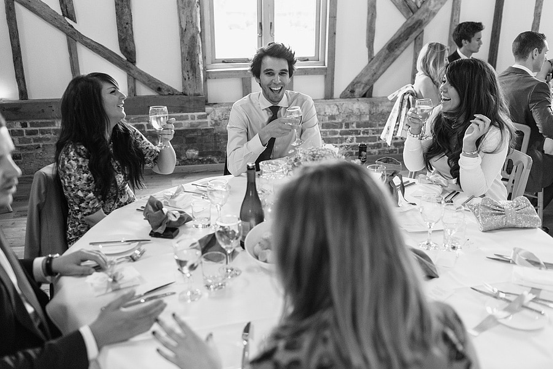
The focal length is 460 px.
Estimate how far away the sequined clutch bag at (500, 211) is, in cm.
180.3
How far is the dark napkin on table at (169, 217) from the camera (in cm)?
181.1
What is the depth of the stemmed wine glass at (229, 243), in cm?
149.5
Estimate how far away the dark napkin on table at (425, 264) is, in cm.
145.6
